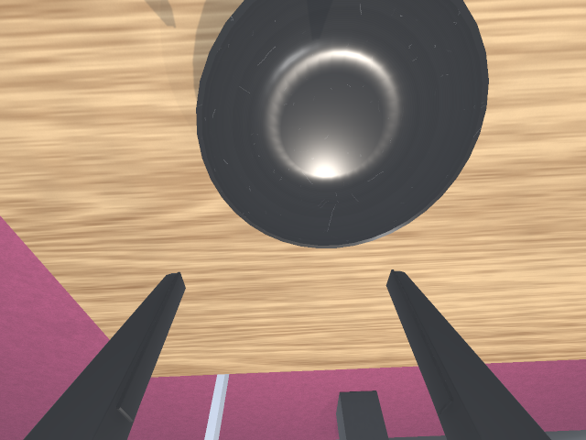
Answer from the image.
From where the picture was taken, the bowl @ x=341, y=114 is about 166 millimetres away.
In the real scene, the bowl @ x=341, y=114 and pixel x=332, y=347 are separated by 306 millimetres, point to point.
Pixel x=491, y=193 is at a depth of 210 millimetres.
Of the two, pixel x=475, y=123 and pixel x=99, y=289, the farther is pixel x=99, y=289.
The 3D distance between pixel x=373, y=68 and pixel x=99, y=289 comes to 319 millimetres.
